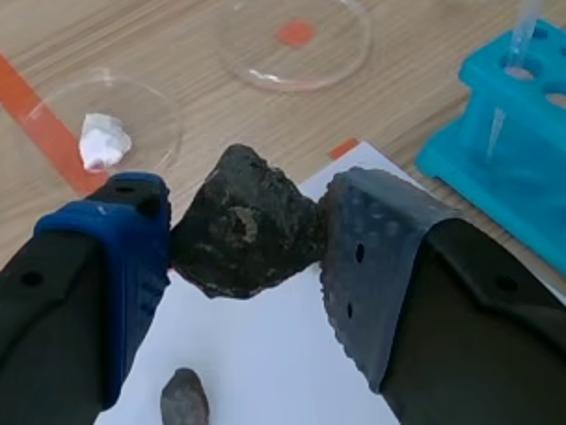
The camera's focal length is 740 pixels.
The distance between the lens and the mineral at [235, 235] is 13.8 cm.
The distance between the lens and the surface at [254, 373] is 31.3 cm.
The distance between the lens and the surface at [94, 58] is 42.9 cm.
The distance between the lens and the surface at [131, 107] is 40.5 cm.
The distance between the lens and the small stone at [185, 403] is 28.5 cm.
